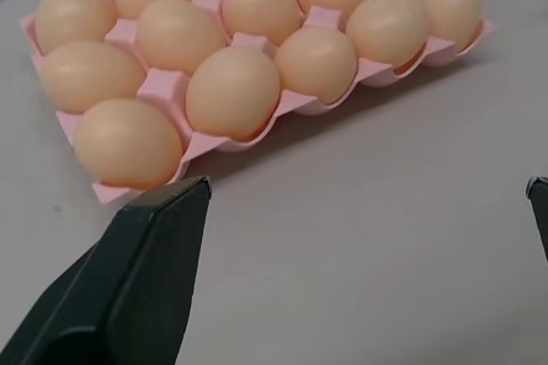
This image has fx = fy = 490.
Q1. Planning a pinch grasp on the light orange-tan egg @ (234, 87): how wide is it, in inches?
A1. I'd say 1.5 in.

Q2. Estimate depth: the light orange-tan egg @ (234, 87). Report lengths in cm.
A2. Depth: 20.9 cm.

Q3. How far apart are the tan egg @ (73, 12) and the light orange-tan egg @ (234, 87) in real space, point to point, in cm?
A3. Around 10.3 cm.

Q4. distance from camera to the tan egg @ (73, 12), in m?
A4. Maybe 0.241 m.

